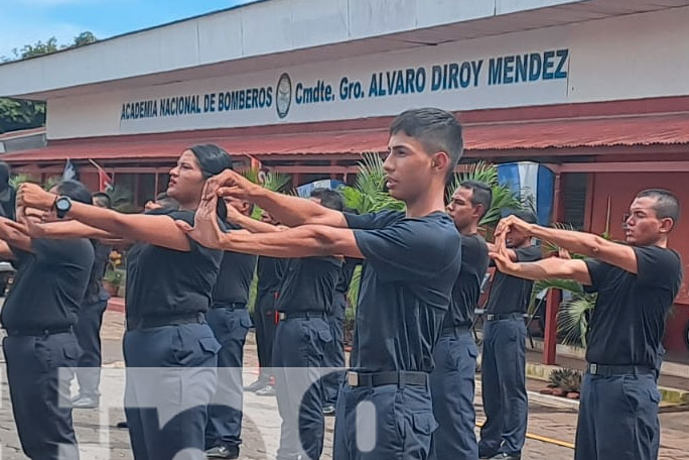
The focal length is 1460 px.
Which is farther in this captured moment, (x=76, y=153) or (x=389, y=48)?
(x=76, y=153)

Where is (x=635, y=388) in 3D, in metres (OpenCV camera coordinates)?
(1.38, 0.75, 6.83)

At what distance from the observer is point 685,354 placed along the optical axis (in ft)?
58.1

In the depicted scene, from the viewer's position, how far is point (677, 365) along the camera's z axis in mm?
17266

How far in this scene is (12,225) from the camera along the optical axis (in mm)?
7982

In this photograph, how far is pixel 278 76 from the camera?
2769 cm

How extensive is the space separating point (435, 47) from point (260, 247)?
18135 millimetres

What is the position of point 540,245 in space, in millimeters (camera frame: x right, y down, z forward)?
(1703, 134, 12584)

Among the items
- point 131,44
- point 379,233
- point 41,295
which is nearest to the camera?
point 379,233

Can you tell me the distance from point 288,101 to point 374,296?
2239 cm

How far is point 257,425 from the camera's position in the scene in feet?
41.2

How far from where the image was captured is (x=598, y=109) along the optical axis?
18.9 m

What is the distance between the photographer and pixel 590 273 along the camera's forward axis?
6892mm

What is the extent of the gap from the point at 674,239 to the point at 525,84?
3.56 m

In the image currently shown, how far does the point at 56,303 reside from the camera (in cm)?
789

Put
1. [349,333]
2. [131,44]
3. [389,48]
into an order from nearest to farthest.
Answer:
[349,333]
[389,48]
[131,44]

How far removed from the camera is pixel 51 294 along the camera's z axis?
7.89m

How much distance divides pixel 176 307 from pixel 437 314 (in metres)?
1.91

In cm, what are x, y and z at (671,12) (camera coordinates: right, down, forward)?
(403, -268, 1789)

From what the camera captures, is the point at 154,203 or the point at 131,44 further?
the point at 131,44

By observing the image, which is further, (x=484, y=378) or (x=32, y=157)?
(x=32, y=157)

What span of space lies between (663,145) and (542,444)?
411 cm

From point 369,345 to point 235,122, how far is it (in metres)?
24.6
